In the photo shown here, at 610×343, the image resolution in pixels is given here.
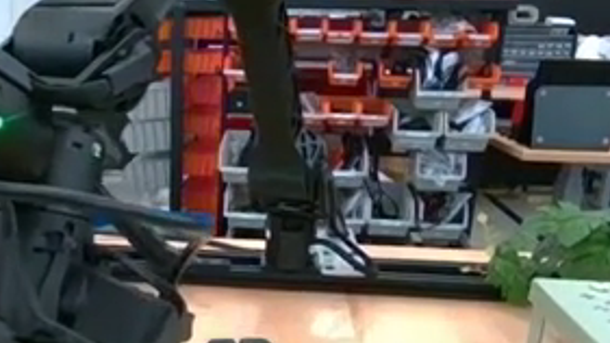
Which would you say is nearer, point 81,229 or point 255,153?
point 81,229

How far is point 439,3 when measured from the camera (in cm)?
236.1

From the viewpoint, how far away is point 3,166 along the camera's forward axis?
306 millimetres

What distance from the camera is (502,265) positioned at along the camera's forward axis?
2.501 feet

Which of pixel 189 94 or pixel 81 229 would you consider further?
pixel 189 94

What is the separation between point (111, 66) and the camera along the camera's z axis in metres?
0.363

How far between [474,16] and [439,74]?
205 millimetres

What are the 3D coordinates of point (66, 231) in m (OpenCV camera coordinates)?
(-0.122, 0.030, 0.345)

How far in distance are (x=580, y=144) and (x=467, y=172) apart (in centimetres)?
34.1

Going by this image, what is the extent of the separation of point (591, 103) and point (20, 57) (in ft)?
7.547

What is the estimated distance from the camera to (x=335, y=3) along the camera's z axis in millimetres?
2381

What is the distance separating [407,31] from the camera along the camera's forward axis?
7.884 feet

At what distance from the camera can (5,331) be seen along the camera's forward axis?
0.924ft

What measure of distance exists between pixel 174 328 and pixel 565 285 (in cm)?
20.2

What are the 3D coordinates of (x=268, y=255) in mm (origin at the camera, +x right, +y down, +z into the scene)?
(-44, 95, 798)

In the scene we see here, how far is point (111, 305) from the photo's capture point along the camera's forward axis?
337 millimetres

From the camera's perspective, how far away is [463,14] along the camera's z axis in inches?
94.98

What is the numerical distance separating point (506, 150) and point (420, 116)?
0.291 metres

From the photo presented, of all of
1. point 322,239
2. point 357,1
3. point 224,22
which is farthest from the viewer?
point 224,22

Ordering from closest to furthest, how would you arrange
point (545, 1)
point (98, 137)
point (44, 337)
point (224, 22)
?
point (44, 337) < point (98, 137) < point (224, 22) < point (545, 1)

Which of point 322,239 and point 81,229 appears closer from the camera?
point 81,229

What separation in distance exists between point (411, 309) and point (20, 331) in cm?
50.3

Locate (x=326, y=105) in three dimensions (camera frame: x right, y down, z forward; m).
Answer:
(0.059, -0.217, 2.471)
